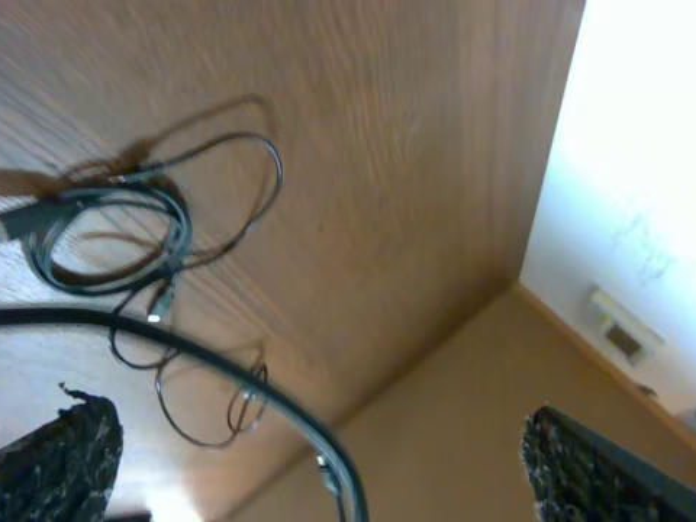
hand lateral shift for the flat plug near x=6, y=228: 155 mm left
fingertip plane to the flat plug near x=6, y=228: 135 mm
